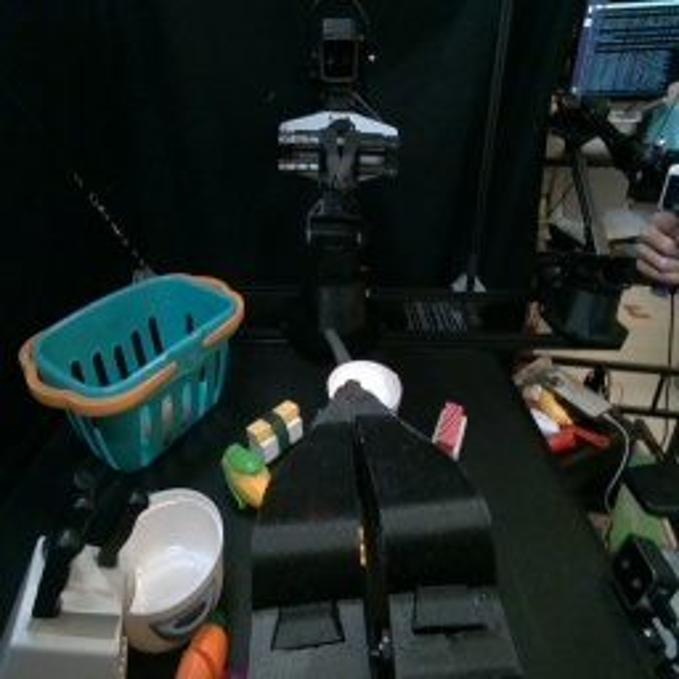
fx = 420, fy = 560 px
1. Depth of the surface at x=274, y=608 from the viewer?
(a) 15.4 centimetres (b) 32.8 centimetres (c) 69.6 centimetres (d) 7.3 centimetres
(d)
